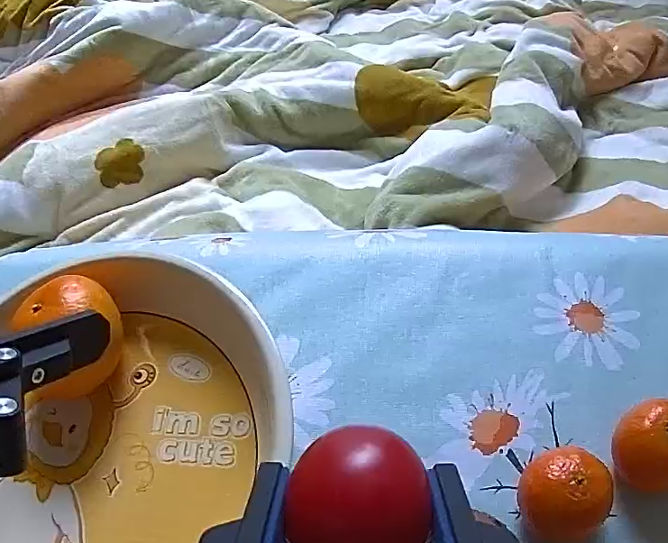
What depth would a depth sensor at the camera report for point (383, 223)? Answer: 49.0 centimetres
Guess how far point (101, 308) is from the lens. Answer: 22.9 centimetres
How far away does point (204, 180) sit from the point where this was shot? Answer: 63.8 centimetres
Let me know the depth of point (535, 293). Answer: 25.7 centimetres
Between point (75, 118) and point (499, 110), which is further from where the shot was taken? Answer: point (75, 118)
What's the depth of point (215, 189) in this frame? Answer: 61.8 centimetres
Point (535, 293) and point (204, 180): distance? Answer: 47.1 centimetres
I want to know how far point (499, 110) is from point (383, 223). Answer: 18.6 centimetres
